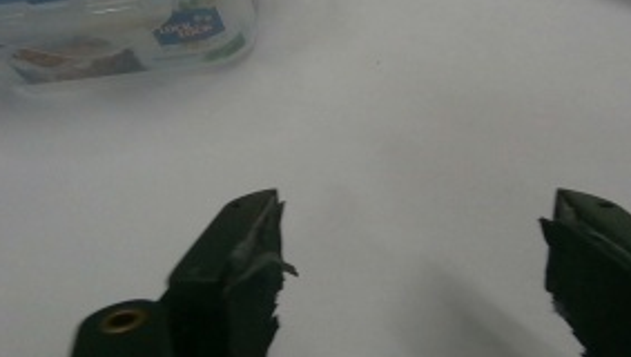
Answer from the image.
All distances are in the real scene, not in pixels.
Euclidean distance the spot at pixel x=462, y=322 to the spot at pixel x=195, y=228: 0.093 metres
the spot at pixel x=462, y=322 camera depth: 0.132 metres
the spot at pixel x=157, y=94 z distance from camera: 0.211 metres
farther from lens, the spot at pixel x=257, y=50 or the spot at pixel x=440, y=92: the spot at pixel x=257, y=50
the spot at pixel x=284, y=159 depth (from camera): 0.178 metres
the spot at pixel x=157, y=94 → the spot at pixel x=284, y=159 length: 0.069 metres
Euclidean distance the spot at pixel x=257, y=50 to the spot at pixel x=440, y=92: 0.082 metres
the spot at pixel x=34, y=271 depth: 0.173 metres
